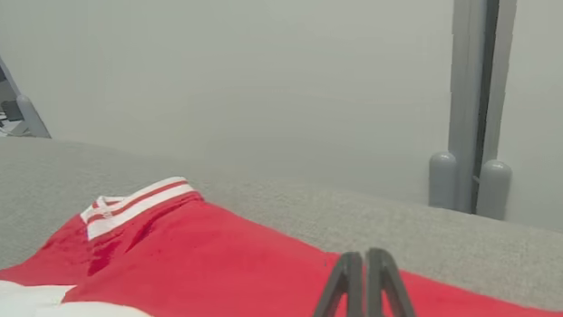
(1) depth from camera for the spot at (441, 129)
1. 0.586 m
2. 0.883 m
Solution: 1
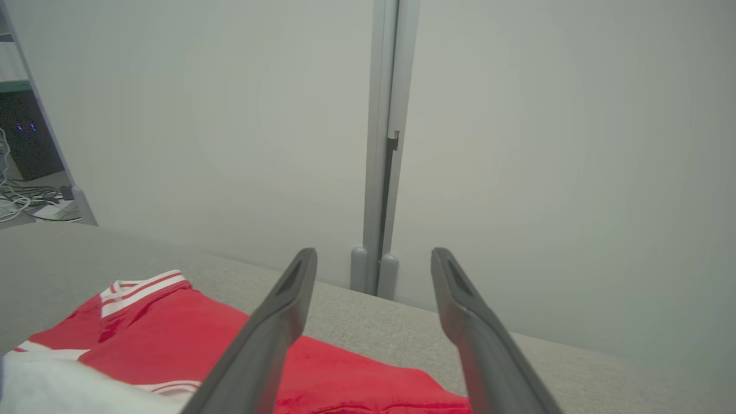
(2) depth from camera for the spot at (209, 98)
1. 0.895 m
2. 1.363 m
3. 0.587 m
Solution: 3
